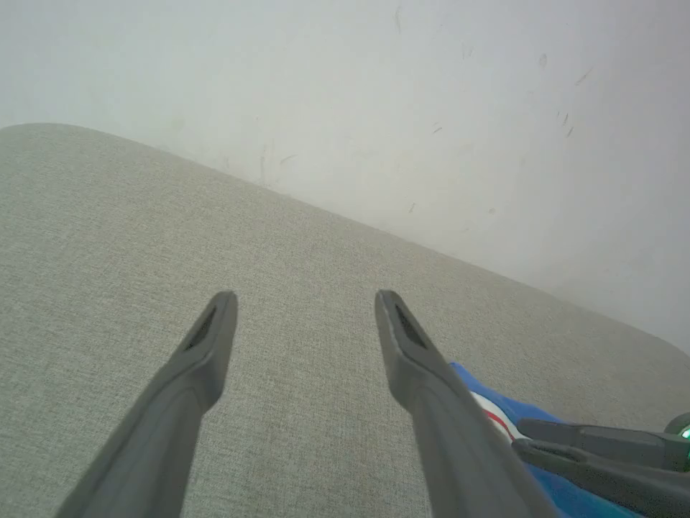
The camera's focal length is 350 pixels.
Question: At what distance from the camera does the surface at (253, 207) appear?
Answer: 40.6 centimetres.

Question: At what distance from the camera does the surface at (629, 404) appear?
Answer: 37.5 centimetres.

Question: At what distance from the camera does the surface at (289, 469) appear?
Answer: 20.1 centimetres.

